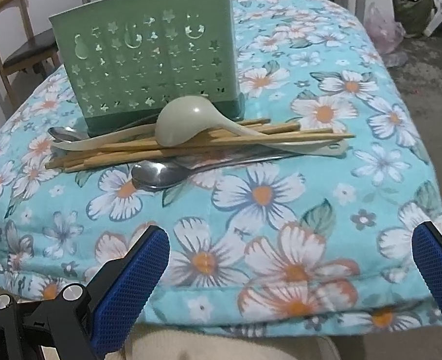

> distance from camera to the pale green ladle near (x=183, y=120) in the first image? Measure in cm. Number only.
24.4
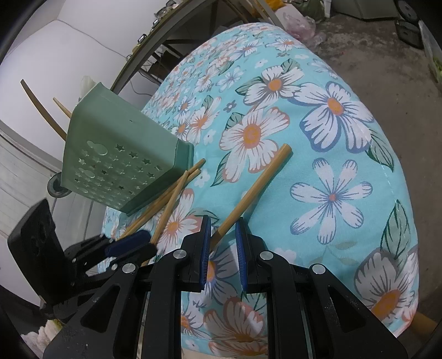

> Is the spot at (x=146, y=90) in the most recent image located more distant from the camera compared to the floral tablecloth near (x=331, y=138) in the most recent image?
Yes
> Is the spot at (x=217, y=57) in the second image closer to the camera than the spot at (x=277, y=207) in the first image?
No
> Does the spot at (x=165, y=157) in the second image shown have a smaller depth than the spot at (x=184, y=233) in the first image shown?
Yes
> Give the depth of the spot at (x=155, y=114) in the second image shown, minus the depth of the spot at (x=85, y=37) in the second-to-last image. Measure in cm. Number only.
14.3
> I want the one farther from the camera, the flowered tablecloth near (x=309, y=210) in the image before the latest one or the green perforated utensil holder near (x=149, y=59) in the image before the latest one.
green perforated utensil holder
